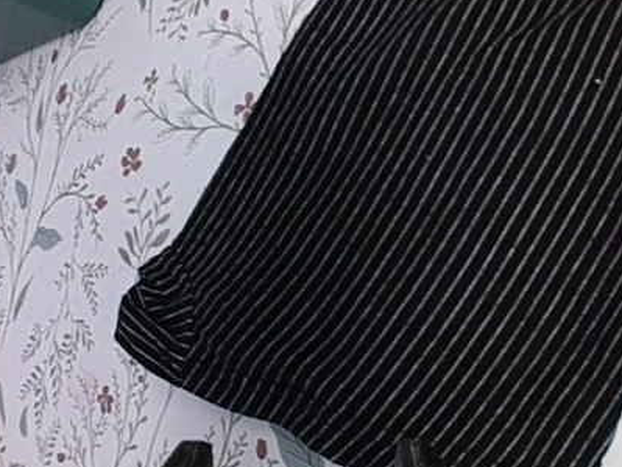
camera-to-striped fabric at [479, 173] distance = 0.163 meters.
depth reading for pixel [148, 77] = 0.273 meters.
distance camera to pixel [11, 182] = 0.344 meters.
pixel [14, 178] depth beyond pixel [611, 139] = 0.201 meters.
